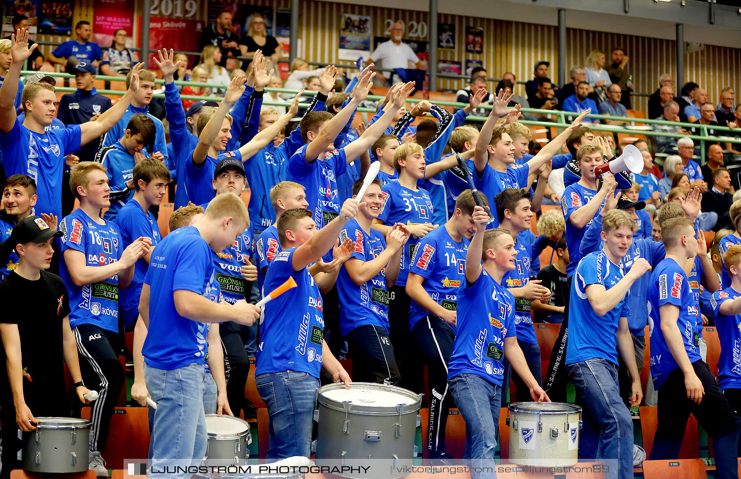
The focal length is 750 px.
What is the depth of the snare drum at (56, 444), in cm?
397.1
